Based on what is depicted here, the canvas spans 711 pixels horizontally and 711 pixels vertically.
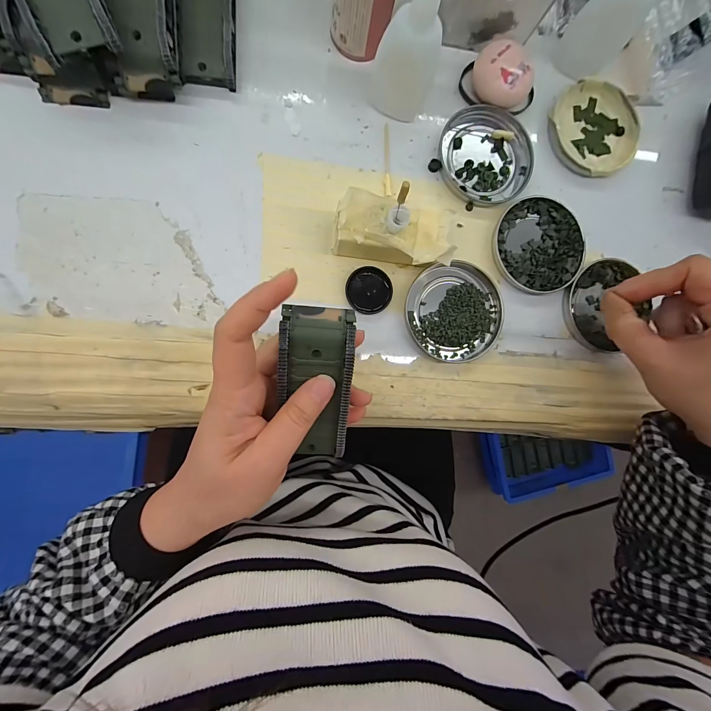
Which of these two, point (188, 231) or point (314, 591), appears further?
point (188, 231)

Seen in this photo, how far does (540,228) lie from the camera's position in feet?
0.925

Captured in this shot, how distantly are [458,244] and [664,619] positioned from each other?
1.084 ft

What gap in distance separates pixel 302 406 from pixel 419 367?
0.372 feet

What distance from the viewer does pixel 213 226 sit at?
0.245 m

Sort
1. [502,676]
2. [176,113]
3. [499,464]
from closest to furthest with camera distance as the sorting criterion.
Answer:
[502,676]
[176,113]
[499,464]

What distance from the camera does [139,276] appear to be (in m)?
0.237

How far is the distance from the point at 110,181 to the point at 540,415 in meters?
0.378

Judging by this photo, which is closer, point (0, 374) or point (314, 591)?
point (314, 591)

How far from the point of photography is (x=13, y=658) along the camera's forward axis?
19.7 centimetres

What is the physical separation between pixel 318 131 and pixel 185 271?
0.150 m

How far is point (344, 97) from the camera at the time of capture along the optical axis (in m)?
0.261

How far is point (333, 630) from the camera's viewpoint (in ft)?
0.531

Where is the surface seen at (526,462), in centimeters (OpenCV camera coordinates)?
(54.0, 33.8, 103.9)

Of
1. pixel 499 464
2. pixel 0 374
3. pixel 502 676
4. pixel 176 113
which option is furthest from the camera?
pixel 499 464

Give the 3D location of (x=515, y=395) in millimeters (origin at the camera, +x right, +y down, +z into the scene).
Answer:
(133, 34, 273)

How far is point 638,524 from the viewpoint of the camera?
25.6 centimetres

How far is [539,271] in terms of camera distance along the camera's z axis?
0.270 metres

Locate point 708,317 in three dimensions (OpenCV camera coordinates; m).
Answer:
(0.213, -0.023, 0.199)

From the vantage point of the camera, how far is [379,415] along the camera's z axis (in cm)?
25.6

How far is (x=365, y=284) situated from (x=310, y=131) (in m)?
0.127

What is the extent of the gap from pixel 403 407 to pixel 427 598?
122 millimetres
